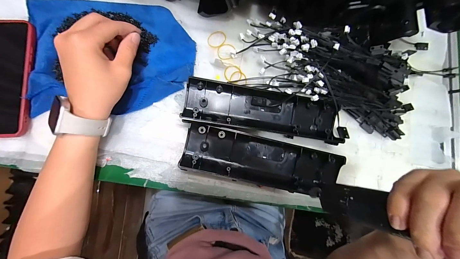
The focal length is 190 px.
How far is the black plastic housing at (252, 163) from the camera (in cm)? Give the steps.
Opposite edges: (184, 144), (336, 176)
Physical size ≈ 23.9 cm
Apparent size = √((336 − 184)² + (176 − 144)²) = 155 px
Distance = focal length × physical size ÷ apparent size = 190 × 23.9 ÷ 155 = 29.3 cm
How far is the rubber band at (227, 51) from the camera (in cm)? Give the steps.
Opposite edges: (216, 51), (236, 51)
Physical size ≈ 3.2 cm
Apparent size = 236 − 216 = 20 px
Distance = focal length × physical size ÷ apparent size = 190 × 3.2 ÷ 20 = 30.4 cm
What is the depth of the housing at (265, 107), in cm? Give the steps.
Opposite edges: (184, 101), (346, 130)
Physical size ≈ 26.0 cm
Apparent size = √((346 − 184)² + (130 − 101)²) = 165 px
Distance = focal length × physical size ÷ apparent size = 190 × 26.0 ÷ 165 = 29.9 cm
